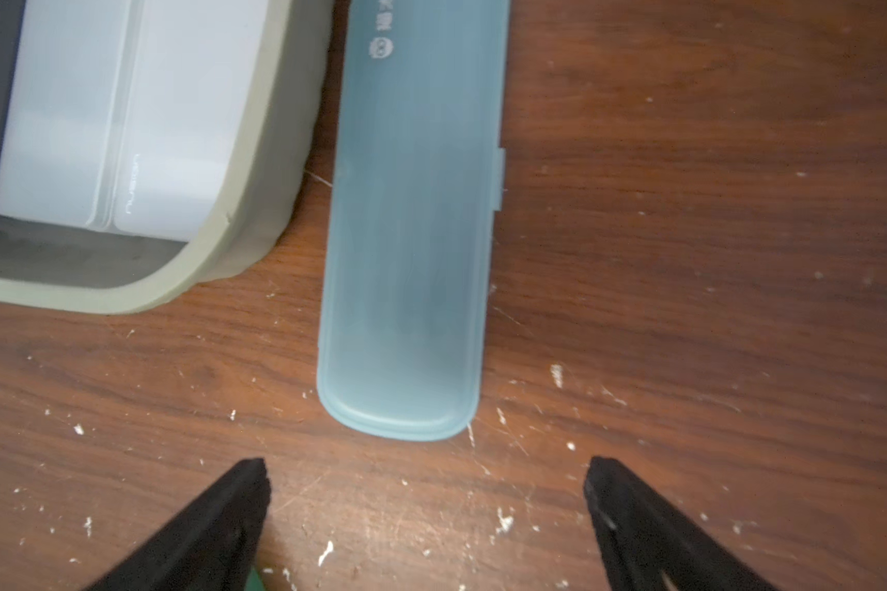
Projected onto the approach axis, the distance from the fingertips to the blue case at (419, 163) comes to 4 in.
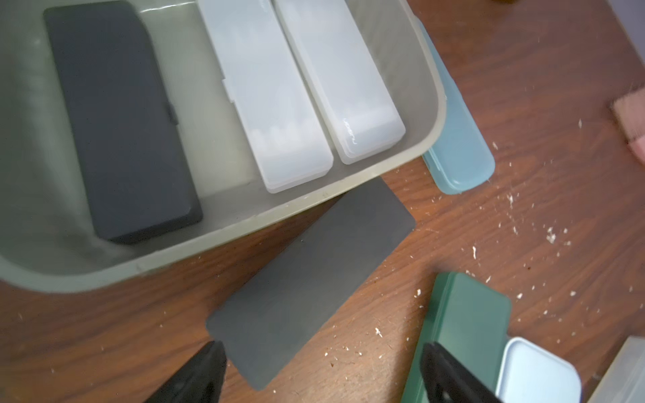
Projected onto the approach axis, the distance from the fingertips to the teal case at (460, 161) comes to 7 in.
